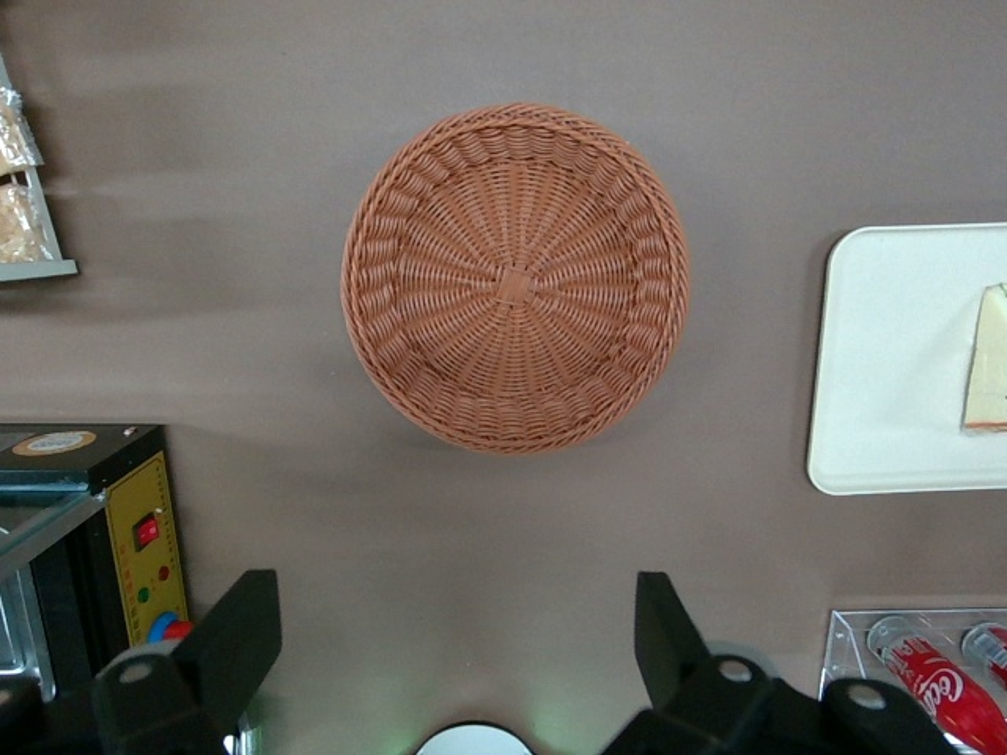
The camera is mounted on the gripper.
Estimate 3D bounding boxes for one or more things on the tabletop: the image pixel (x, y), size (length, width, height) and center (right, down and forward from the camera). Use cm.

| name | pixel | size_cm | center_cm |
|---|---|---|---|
| round wicker basket | [515, 277] | [28.3, 28.1, 5.9] | [0.9, -8.0, 54.2] |

